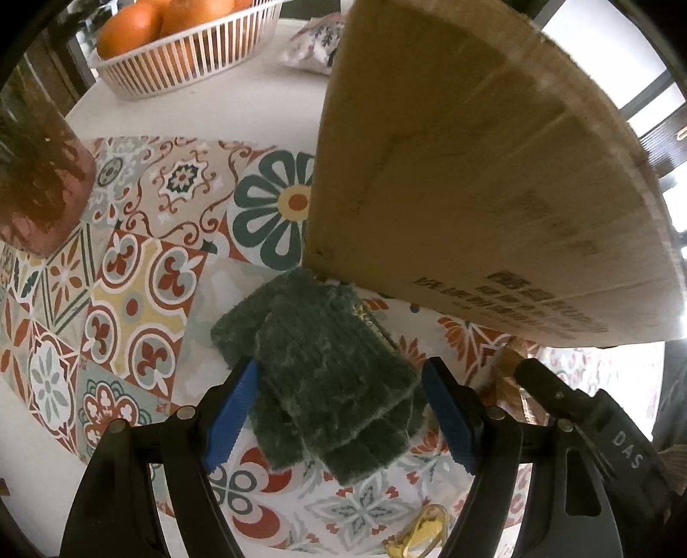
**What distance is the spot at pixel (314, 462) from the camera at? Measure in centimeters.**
Estimated at 14.0 centimeters.

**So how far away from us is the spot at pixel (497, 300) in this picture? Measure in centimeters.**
10.9 centimeters or so.

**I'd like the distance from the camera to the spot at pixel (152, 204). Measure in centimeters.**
15.3 centimeters or so.

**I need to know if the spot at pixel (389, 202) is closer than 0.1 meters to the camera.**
Yes

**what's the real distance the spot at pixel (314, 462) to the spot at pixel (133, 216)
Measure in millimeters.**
About 217 millimeters, straight-line.

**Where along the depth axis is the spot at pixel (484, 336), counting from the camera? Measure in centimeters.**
17.6 centimeters or so.

